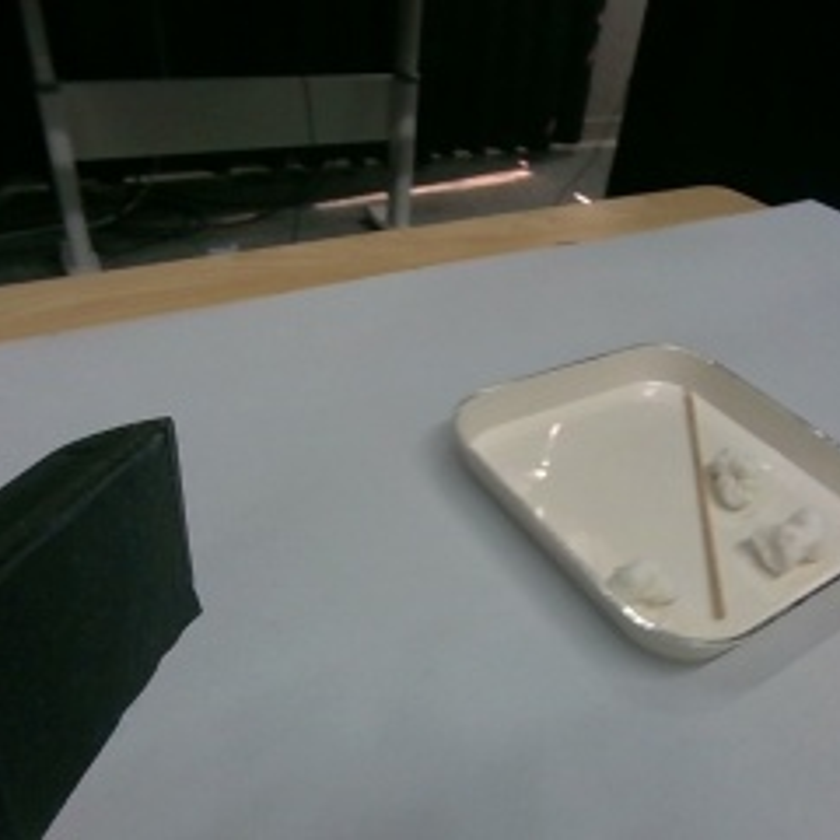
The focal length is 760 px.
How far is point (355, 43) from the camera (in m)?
1.77
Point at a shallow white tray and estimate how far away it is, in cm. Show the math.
Position in the image: (596, 439)
Edges: (576, 364), (797, 599)
Span in the image = √((797 - 576)² + (599 - 364)²) = 323 px
True span ≈ 14.3 cm
Distance = focal length × true span / span in the image = 760 × 14.3 / 323 = 33.6 cm
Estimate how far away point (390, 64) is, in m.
1.83
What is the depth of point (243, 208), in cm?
193.9
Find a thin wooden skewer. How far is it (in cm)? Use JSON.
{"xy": [691, 407], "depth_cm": 37.1}
